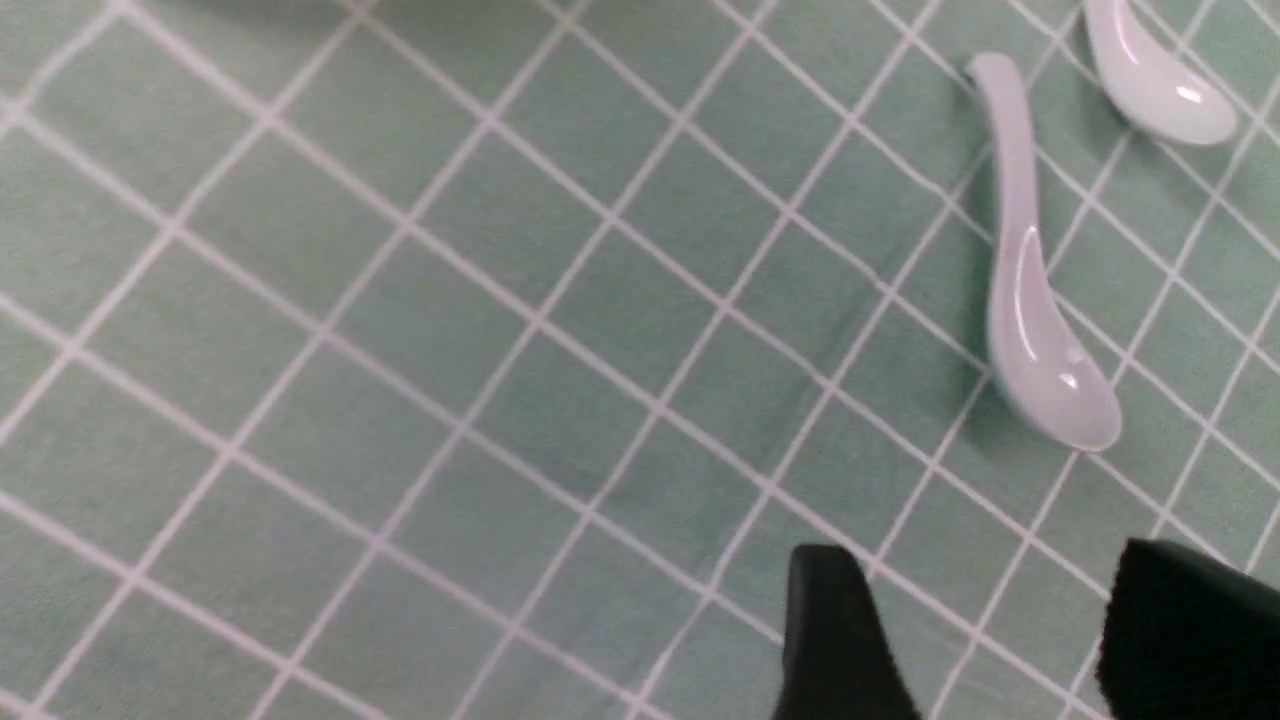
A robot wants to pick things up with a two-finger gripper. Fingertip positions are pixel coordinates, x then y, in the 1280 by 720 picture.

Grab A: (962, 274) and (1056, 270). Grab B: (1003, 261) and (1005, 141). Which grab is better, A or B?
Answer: A

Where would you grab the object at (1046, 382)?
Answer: [[959, 262], [1052, 243]]

